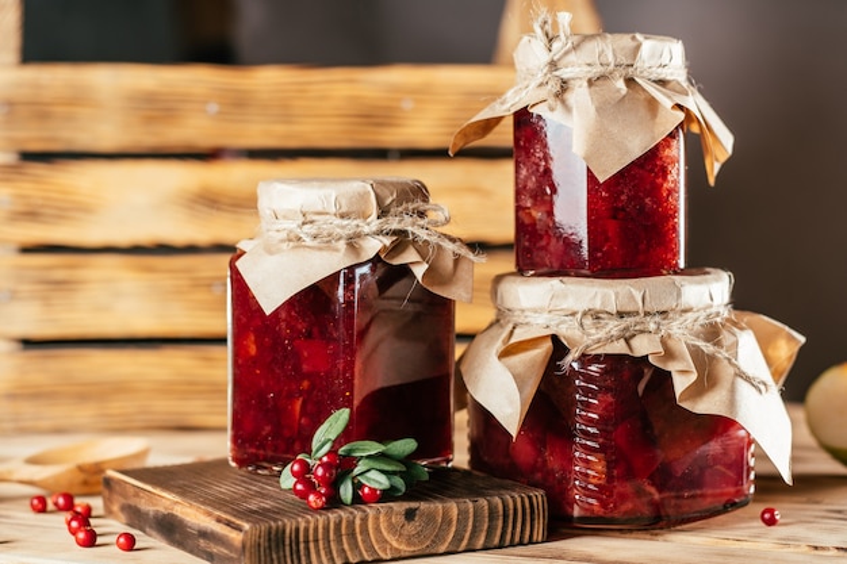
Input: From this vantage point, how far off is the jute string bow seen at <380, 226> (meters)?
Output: 0.697 meters
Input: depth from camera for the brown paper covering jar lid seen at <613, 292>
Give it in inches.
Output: 26.7 inches
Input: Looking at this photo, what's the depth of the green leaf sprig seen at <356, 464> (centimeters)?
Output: 68.4 centimeters
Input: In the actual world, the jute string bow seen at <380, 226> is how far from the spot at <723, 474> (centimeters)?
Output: 15.6 centimeters
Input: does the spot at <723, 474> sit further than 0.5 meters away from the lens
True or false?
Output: true
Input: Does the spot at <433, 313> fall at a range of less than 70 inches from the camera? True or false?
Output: true
